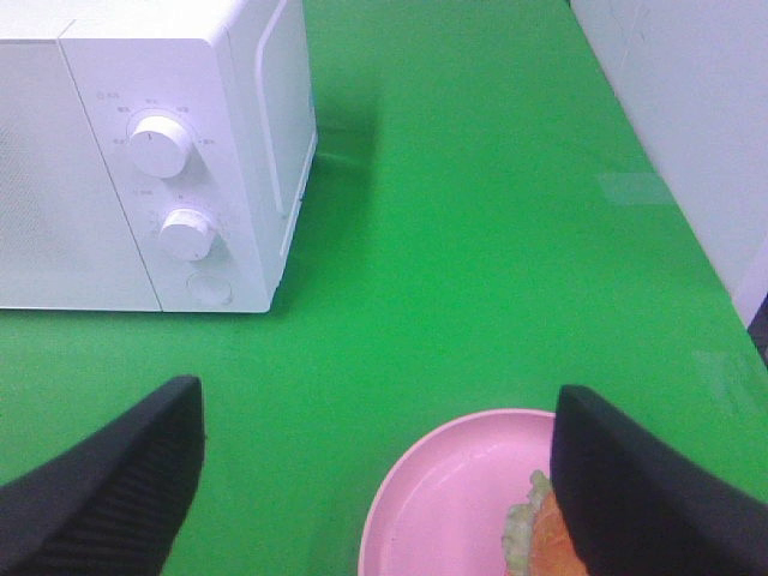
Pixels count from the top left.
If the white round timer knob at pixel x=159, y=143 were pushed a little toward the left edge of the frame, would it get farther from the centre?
yes

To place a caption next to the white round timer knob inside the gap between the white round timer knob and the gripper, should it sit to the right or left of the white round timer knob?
right

